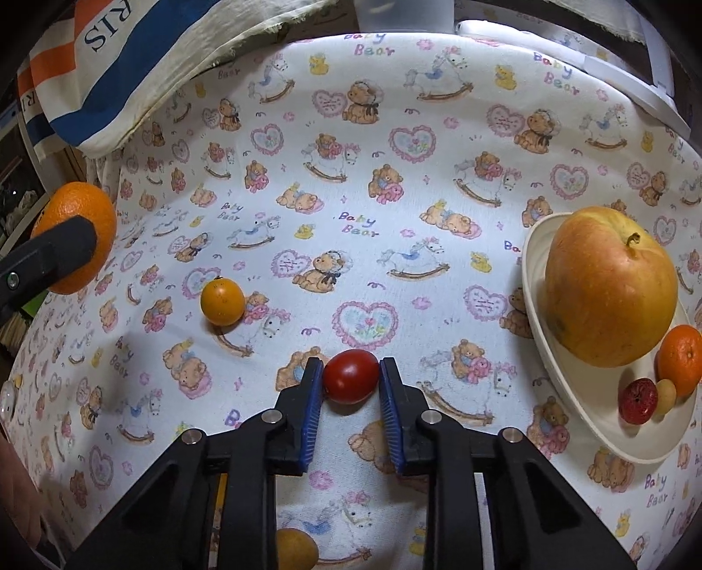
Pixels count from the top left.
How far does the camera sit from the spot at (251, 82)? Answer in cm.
16.4
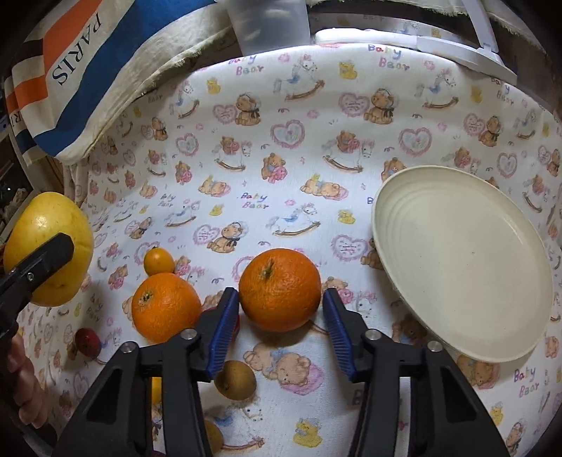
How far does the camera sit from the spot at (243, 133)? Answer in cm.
21.6
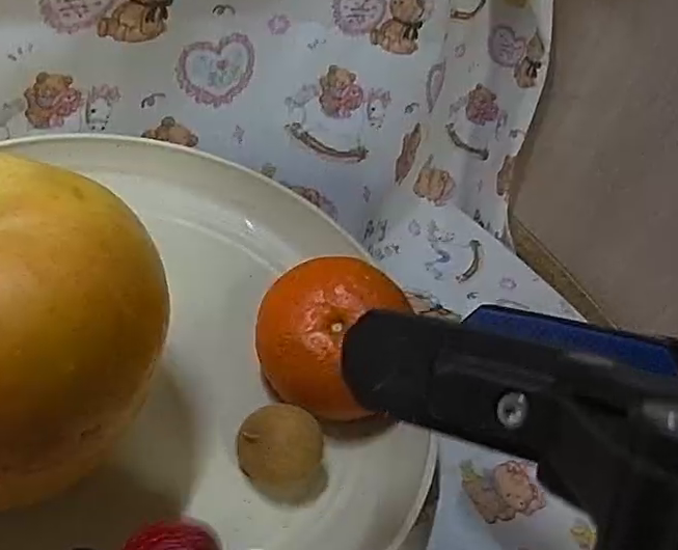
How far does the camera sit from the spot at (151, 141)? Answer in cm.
24.0
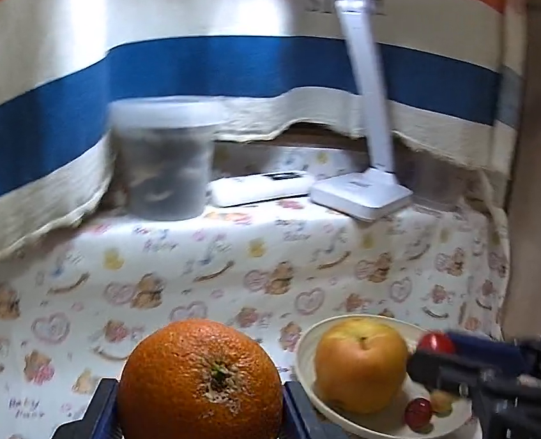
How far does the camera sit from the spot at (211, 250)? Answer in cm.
34.9
